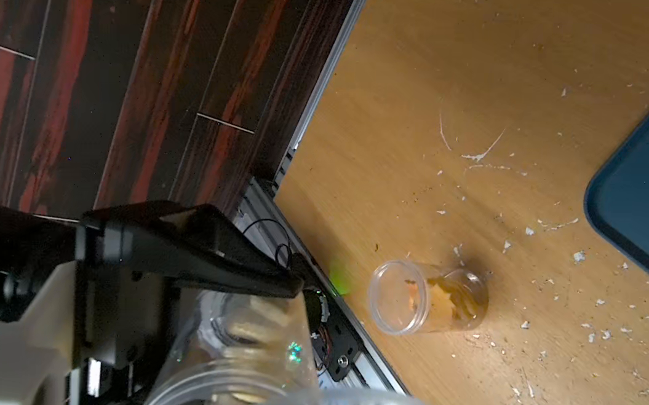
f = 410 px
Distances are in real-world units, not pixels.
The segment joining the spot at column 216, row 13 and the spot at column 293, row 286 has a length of 54.9 centimetres.
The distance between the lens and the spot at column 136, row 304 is 20.2 centimetres.
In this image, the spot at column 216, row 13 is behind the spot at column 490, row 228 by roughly 19.7 centimetres.
